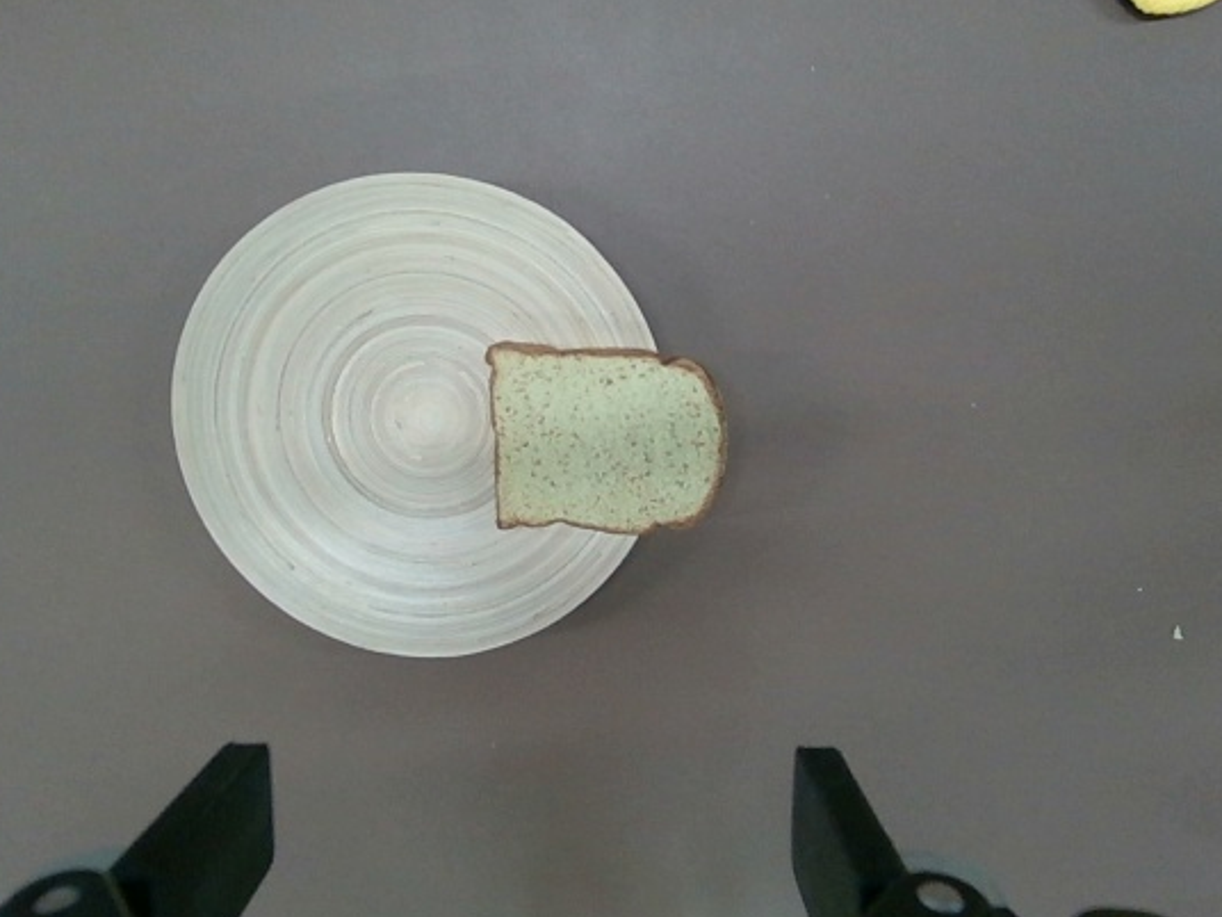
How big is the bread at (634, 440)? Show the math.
Actual span ≈ 13.9 cm
Edge pixels: (494, 435), (725, 444)
Apparent span = √((725 − 494)² + (444 − 435)²) = 231 px
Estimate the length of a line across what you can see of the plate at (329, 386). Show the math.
Actual span ≈ 29.5 cm
Edge pixels: (382, 650), (433, 176)
Apparent span = √((433 − 382)² + (650 − 176)²) = 477 px
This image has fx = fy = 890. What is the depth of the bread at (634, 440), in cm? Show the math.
Depth = focal length × actual span ÷ apparent span = 890 × 13.9 ÷ 231 = 53.6 cm
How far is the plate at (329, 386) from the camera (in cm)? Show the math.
Depth = focal length × actual span ÷ apparent span = 890 × 29.5 ÷ 477 = 55.0 cm
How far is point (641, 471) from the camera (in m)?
0.52
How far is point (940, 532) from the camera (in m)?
0.59
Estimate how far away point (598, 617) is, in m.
0.60
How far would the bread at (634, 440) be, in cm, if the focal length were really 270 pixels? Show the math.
Depth = focal length × actual span ÷ apparent span = 270 × 13.9 ÷ 231 = 16.2 cm
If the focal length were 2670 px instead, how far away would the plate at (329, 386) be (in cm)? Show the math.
Depth = focal length × actual span ÷ apparent span = 2670 × 29.5 ÷ 477 = 165.1 cm
